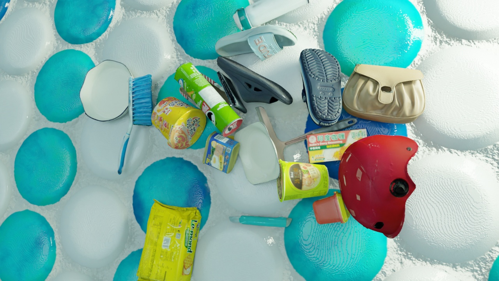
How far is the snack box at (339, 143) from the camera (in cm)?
95.7
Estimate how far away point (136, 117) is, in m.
1.093
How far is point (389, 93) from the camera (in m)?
0.877
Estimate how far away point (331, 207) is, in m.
0.889
